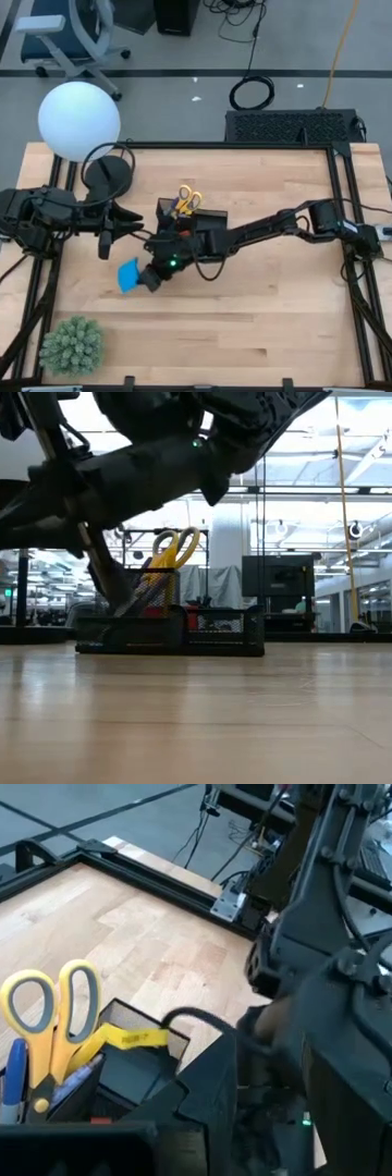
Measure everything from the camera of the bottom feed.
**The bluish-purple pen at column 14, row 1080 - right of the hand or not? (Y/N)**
N.

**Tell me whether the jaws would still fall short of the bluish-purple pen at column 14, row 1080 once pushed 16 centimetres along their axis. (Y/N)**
N.

